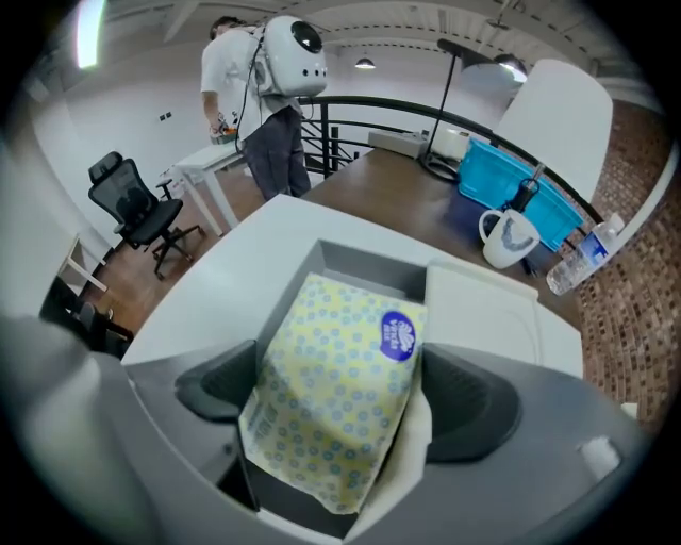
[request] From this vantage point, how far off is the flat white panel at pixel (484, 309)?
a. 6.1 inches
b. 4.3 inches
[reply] b. 4.3 inches
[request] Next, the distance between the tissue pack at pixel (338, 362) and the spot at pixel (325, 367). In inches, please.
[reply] 0.3 inches
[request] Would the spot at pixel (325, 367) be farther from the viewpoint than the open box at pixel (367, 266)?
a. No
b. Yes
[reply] a. No
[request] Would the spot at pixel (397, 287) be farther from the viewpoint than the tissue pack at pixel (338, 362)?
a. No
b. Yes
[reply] b. Yes
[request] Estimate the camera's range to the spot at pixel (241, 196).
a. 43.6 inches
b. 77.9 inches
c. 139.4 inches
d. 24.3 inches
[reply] b. 77.9 inches
